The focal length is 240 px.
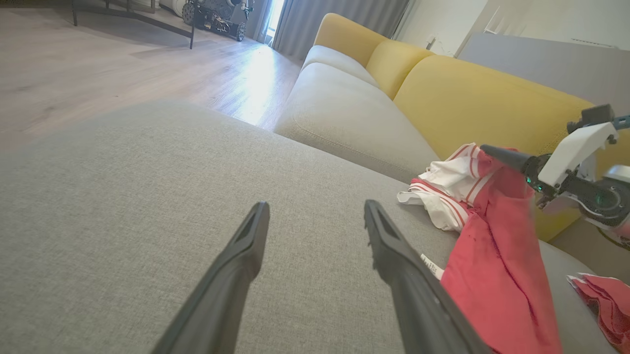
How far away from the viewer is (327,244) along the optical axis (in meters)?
0.25

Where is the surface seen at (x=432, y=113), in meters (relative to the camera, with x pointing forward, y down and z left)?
(1.063, -0.332, -0.522)

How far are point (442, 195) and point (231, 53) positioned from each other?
242.1 centimetres

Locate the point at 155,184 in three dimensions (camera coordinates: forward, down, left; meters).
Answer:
(0.238, -0.003, 0.161)

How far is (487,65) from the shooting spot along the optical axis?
51.22 inches

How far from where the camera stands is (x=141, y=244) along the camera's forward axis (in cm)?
18.6

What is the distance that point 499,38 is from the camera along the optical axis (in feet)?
4.16

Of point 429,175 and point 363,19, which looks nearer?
point 429,175

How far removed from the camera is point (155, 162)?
26.3 cm

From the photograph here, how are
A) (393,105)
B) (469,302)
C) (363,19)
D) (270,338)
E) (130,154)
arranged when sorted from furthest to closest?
(363,19), (393,105), (130,154), (469,302), (270,338)

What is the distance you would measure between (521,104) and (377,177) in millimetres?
560

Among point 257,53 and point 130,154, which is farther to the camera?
point 257,53

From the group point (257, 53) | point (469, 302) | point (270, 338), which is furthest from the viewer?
point (257, 53)

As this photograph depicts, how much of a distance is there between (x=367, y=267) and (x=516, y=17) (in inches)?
80.73

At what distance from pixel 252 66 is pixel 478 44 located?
1.74 m

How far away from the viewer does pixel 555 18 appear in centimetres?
123.3

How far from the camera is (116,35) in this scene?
1.50 m

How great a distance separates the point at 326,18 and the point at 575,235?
9.070 feet

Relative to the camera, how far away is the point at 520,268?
11.23 inches

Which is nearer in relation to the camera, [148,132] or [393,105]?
[148,132]

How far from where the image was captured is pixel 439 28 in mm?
1951

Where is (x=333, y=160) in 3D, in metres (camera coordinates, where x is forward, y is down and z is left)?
(0.429, -0.049, -0.033)

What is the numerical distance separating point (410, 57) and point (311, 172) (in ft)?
5.22
